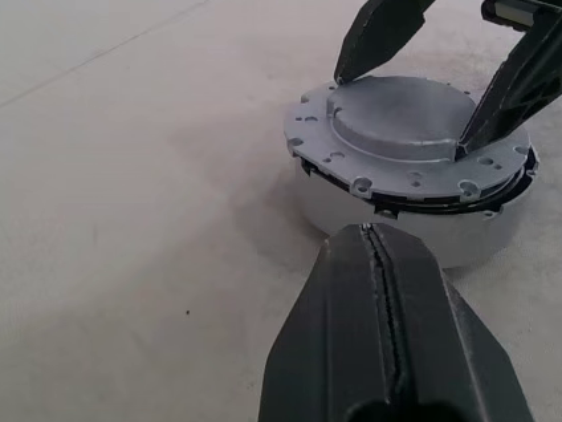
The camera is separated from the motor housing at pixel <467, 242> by 7.0 inches.
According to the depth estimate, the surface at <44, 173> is 9.2 inches from the camera.
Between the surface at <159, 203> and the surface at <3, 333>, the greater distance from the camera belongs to the surface at <159, 203>.
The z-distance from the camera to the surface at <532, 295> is 7.1 inches.
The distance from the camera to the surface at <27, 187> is 8.9 inches.
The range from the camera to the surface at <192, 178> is 9.1 inches.
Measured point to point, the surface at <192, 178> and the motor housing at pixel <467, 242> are 4.7 inches apart.
